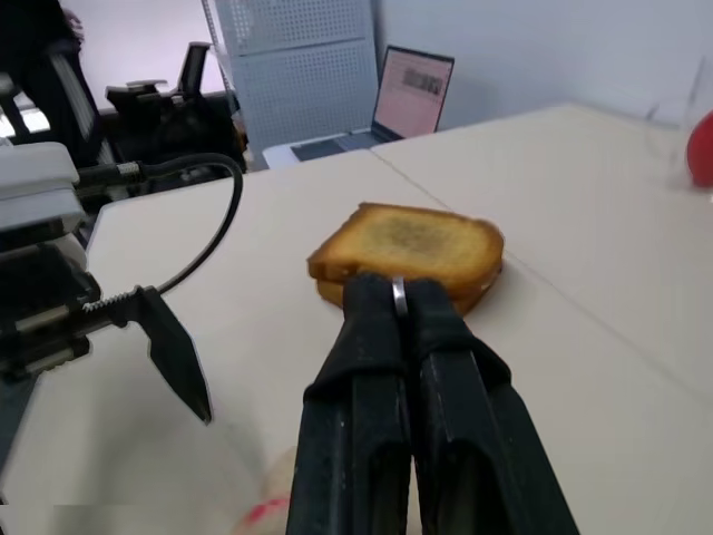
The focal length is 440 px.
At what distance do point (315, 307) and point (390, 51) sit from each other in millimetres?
963

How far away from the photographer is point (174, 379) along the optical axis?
0.633ft

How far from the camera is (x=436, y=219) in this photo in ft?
1.24

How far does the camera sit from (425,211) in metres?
0.39

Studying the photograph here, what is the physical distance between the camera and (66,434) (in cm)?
26.8

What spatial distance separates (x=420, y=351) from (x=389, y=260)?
26.1 cm

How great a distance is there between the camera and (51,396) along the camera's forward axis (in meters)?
0.29

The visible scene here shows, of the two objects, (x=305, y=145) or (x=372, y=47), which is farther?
(x=372, y=47)

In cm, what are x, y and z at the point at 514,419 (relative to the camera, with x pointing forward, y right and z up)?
(6.2, 2.3, -2.2)

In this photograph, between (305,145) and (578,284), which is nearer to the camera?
(578,284)

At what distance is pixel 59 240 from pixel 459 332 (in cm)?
17.8

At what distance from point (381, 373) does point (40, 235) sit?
0.501 feet

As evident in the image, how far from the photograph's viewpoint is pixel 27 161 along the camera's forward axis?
14.4cm

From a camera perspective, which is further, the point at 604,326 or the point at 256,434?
the point at 604,326

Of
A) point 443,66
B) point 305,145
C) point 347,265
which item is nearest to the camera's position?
point 347,265

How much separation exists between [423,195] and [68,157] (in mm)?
408

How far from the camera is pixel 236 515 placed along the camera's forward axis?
0.21m

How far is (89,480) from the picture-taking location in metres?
0.24

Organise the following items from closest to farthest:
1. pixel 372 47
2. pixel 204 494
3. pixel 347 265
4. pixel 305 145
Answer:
pixel 204 494 → pixel 347 265 → pixel 305 145 → pixel 372 47

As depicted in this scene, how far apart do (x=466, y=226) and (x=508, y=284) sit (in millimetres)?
58

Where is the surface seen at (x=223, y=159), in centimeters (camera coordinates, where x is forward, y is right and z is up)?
(24.0, -7.1, 6.0)

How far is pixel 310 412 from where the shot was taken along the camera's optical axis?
0.06 m

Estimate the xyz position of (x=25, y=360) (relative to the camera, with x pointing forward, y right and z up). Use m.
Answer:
(0.174, -0.132, -0.037)
